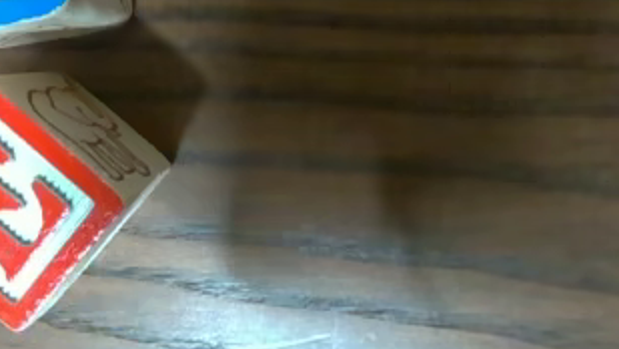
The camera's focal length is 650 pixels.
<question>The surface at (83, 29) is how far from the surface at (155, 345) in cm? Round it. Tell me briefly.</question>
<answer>approx 6 cm</answer>
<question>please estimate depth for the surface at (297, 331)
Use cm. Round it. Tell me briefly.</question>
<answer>13 cm or so.</answer>
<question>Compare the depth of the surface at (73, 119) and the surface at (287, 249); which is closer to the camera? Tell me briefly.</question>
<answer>the surface at (73, 119)</answer>
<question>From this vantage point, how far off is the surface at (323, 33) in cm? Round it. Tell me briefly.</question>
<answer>12 cm or so.</answer>
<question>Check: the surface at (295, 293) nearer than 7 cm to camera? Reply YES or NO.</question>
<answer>NO.</answer>
